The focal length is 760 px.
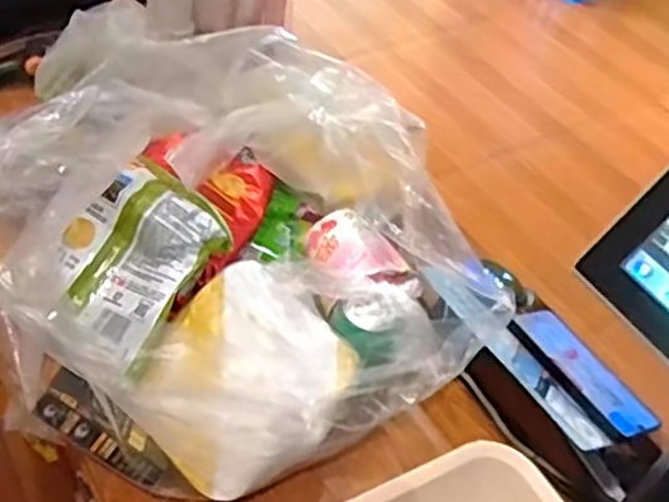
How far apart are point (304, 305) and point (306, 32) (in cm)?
176.5

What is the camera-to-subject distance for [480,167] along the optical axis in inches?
85.01

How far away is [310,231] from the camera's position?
30.14 inches

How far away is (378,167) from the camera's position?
0.741 metres

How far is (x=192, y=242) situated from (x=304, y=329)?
0.426ft

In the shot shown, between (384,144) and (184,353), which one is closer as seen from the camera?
(184,353)

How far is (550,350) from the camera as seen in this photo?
0.738 m

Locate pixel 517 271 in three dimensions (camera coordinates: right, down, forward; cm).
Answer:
(48.2, 5.7, 210.4)

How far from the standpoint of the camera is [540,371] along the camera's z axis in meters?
0.722

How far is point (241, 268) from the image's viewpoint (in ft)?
2.266

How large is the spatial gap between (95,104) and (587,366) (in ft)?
1.663

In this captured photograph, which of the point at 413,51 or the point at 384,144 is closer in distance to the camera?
the point at 384,144

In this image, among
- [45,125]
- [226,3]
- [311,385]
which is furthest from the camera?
[226,3]

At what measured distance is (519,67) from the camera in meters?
2.528

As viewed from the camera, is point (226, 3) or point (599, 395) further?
point (226, 3)

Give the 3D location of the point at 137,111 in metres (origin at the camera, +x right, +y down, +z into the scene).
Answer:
(-0.168, -0.119, 0.647)

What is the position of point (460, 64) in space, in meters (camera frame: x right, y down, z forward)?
(0.353, -0.529, 2.289)

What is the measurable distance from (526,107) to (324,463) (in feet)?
5.565

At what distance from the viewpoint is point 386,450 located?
729 mm

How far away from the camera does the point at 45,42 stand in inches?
38.15

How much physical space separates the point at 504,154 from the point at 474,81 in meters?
0.258

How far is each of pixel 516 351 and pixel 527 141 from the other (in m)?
1.539

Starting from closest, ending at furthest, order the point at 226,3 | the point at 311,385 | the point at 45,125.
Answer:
the point at 45,125 < the point at 311,385 < the point at 226,3
